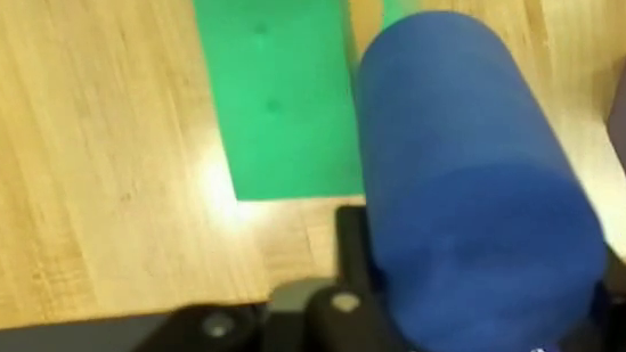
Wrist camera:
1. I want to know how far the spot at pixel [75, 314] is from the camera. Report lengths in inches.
About 19.3in.
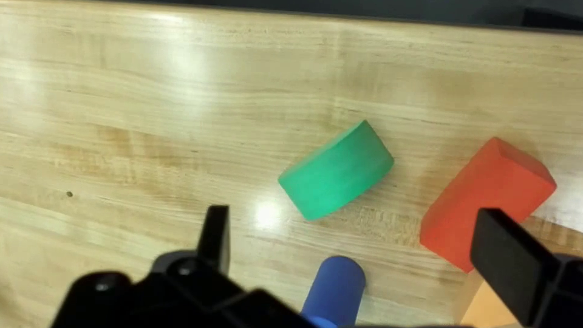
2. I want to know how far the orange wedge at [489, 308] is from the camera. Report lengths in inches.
About 11.4in.
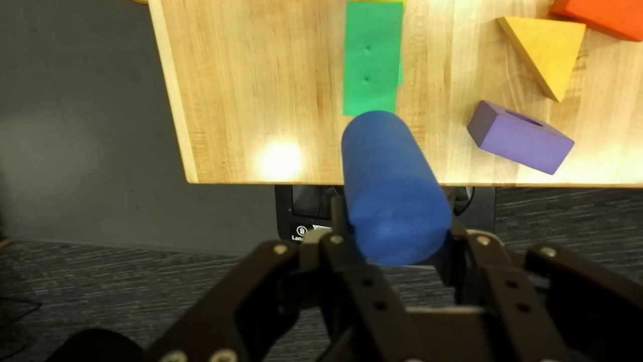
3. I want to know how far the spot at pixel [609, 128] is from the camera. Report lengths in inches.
About 15.7in.
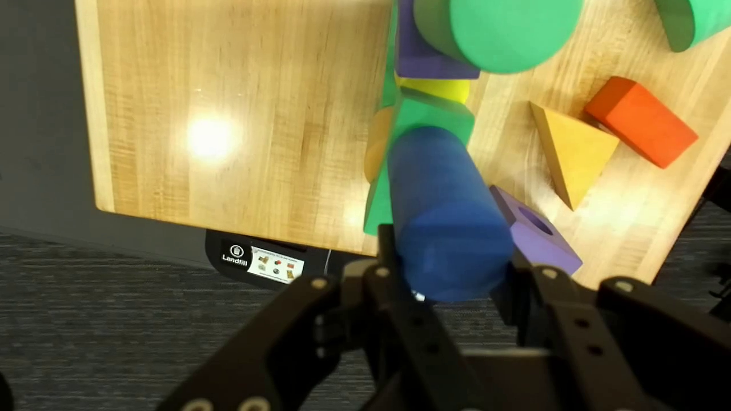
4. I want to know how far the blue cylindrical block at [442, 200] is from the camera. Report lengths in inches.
About 5.5in.
